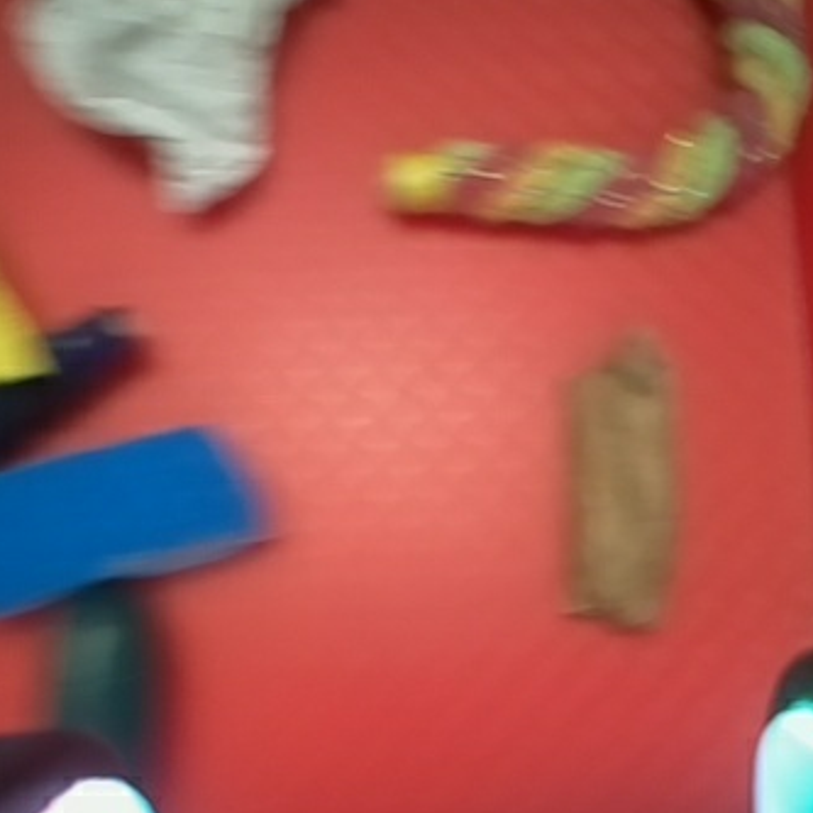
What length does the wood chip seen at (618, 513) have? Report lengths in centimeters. Approximately 6.7 centimeters
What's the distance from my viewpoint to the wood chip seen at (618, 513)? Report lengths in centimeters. Approximately 18.3 centimeters
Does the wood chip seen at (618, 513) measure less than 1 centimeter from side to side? No
